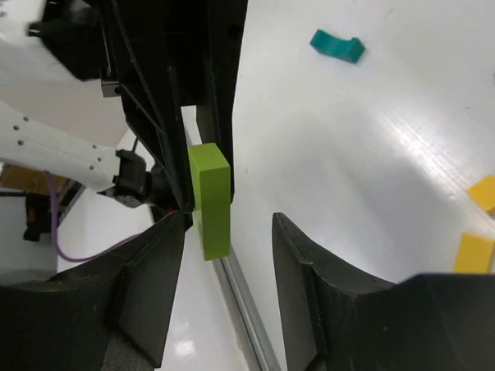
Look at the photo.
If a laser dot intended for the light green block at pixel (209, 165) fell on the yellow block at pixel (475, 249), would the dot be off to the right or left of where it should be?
right

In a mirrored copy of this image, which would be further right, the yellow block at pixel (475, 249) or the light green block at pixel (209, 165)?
the light green block

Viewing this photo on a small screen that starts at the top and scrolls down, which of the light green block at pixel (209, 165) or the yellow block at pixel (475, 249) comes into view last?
the yellow block

